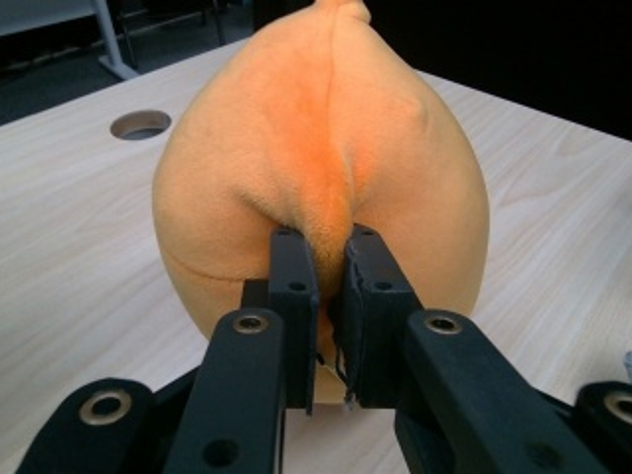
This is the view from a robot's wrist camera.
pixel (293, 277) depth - 8.2 cm
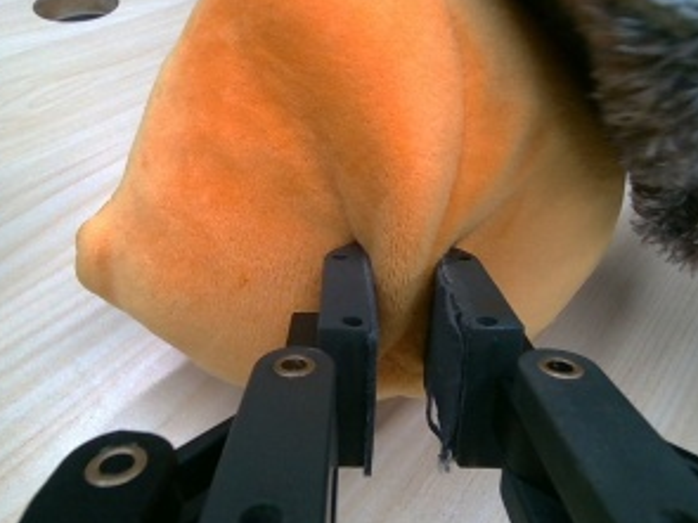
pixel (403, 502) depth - 14.5 cm
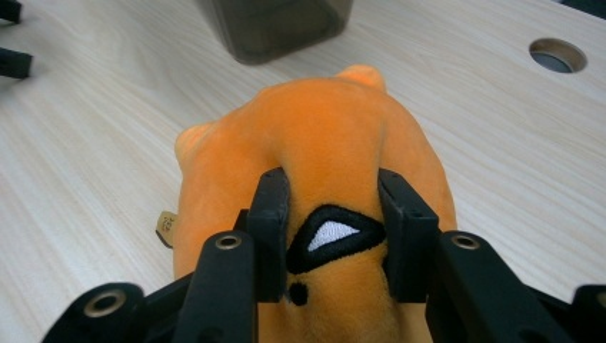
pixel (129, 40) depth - 31.5 cm
